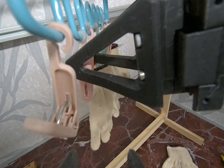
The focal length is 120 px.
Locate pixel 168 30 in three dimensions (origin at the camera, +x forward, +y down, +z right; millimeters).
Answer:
(69, -26, 29)

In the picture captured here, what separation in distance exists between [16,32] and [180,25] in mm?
398

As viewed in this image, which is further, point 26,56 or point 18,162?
point 18,162

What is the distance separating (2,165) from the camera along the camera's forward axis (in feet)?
1.385

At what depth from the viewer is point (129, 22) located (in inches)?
2.94

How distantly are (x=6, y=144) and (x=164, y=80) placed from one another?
0.578 metres

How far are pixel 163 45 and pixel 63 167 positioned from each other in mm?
89

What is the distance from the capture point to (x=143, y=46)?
0.252ft

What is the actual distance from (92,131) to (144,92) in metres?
0.123

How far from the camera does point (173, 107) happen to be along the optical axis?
0.591 metres

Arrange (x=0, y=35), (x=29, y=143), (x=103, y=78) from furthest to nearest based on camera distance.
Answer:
(x=29, y=143), (x=0, y=35), (x=103, y=78)

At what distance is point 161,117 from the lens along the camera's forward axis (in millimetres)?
492

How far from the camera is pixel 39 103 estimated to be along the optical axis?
1.487ft

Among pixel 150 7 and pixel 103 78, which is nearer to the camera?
pixel 150 7

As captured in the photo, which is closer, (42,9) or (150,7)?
(150,7)

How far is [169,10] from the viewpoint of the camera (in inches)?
2.52

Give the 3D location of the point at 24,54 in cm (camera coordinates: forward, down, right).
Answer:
(37.1, -8.8, -27.7)

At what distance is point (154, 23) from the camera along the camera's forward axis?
0.067 meters

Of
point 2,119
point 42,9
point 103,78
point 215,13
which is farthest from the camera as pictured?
point 2,119

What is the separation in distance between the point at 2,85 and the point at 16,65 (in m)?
0.074

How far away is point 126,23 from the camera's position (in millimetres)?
76

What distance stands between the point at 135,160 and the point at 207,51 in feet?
0.230

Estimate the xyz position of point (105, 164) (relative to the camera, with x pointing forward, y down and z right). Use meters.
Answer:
(0.400, 0.246, -0.022)
